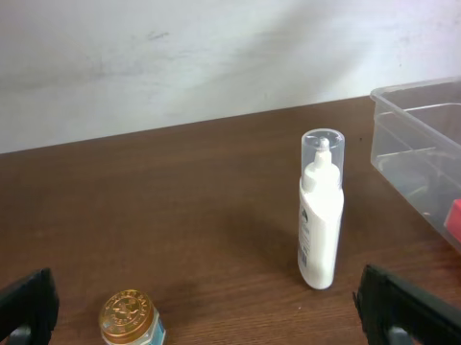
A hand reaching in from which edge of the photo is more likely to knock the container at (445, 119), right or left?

right

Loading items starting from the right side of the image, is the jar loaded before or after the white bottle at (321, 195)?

after

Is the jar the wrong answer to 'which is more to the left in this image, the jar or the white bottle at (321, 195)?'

no

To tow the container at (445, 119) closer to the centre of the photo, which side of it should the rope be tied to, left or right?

left

